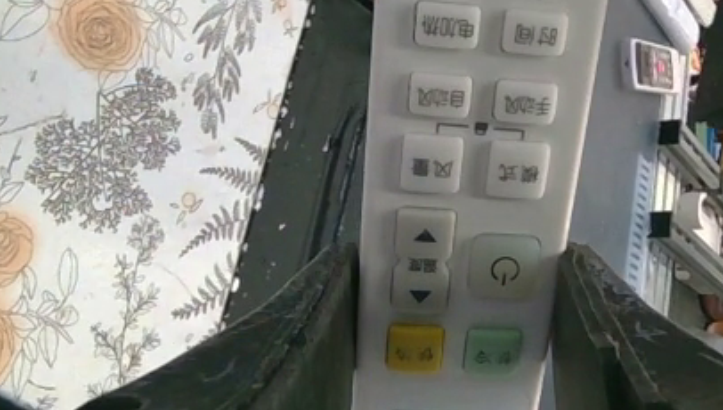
What's the front-to-back distance from the point at 592,213 to the point at 670,82, relative to the camera?
115 millimeters.
I'd like to know which is nearer the camera: the point at 102,8 or the point at 364,104.
The point at 102,8.
Find the depth of the point at 599,277.
122 millimeters.
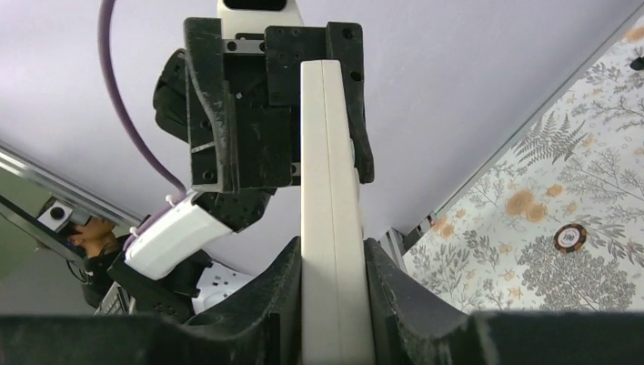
What's the front-to-back distance from the point at 197,297 to the point at 472,109, relative to the camera?
229 millimeters.
I'd like to know which is nearer the camera: the point at 294,179 or the point at 67,141.
The point at 294,179.
Find the depth of the point at 177,239.
448 millimeters.
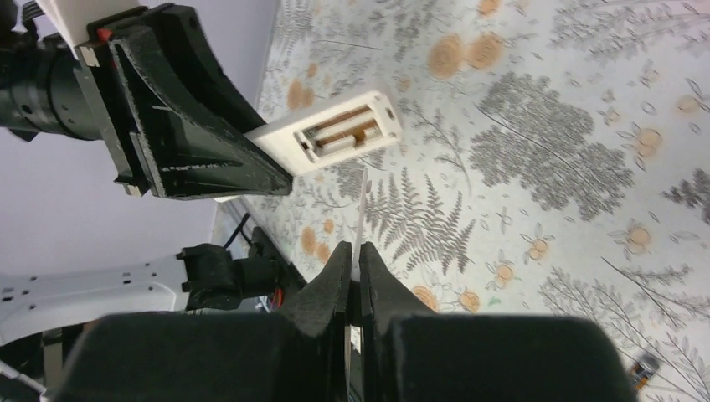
What's the front-to-back distance from the point at 113,43 to the point at 262,296, relative to the camera?
450 millimeters.
I'd like to know which is nearer the camera: the point at 397,261 or the point at 354,119.
The point at 354,119.
Find the depth of the point at 338,287.
94 millimeters.
